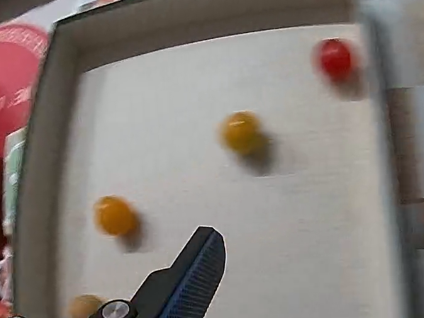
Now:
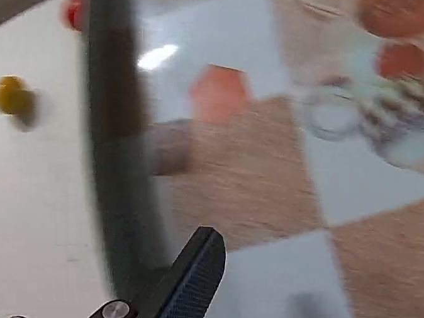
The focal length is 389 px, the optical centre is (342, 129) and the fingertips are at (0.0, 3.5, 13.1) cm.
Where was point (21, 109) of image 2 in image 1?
[256, 150]
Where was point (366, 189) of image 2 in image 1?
out of view
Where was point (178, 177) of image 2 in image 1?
out of view
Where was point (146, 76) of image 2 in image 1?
[411, 146]
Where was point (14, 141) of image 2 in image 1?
[238, 181]
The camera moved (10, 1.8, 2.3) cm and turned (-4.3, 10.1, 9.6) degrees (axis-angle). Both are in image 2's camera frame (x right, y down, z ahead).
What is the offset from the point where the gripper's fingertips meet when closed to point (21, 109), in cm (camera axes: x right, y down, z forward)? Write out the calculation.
Match in image 1: (256, 150)
Lens distortion: too large to triangulate
Depth by eye ≈ 16.0 cm
Right of the camera ≈ -17.7 cm
Down from the camera ≈ -1.1 cm
Offset = (right, down, depth) − fingertips = (-17.7, -1.1, 16.0) − (0.0, 3.5, 13.1) = (-17.7, -4.6, 2.9) cm
Between the fingers? no
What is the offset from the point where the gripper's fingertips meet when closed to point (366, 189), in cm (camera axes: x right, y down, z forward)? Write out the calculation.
Match in image 1: out of view, so can't triangulate
Depth by eye ≈ 16.6 cm
Right of the camera = (x − centre x) × depth ÷ focal length = (366 − 342) × 16.6 ÷ 389 = 1.0 cm
Down from the camera = (y − centre y) × depth ÷ focal length = (189 − 129) × 16.6 ÷ 389 = 2.6 cm
Offset = (right, down, depth) − fingertips = (1.0, 2.6, 16.6) − (0.0, 3.5, 13.1) = (1.0, -0.9, 3.5) cm
Between the fingers? no
